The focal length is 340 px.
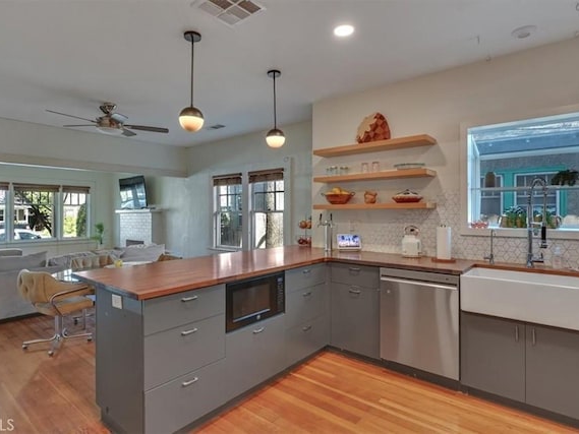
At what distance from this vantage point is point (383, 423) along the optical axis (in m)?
2.26

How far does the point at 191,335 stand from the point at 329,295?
1601mm

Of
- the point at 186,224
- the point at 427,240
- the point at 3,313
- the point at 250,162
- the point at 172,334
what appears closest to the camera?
the point at 172,334

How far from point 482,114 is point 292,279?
88.5 inches

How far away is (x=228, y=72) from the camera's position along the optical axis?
3274 millimetres

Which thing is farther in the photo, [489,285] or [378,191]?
[378,191]

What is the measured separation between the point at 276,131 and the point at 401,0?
144 cm

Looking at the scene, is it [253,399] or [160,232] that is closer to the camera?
[253,399]

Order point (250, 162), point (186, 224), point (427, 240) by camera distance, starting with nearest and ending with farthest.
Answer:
point (427, 240), point (250, 162), point (186, 224)

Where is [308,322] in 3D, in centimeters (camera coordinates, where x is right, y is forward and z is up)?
(18, 312, -97)

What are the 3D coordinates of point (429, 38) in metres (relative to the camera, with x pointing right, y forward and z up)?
(1.10, 2.66, 1.40)

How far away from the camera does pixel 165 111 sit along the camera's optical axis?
453 cm

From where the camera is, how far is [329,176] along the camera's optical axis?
12.7ft

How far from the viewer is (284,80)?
137 inches

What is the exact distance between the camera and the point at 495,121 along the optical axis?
2.99 m

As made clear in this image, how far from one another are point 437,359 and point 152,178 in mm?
7017

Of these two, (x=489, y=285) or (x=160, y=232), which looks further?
(x=160, y=232)

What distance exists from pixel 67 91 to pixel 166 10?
221cm

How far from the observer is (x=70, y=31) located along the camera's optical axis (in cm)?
249

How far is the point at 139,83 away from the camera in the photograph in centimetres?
354

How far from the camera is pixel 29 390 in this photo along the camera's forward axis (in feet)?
8.56

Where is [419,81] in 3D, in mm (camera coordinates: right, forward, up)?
(1302, 3413, 1356)

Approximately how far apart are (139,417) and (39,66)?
3156 mm
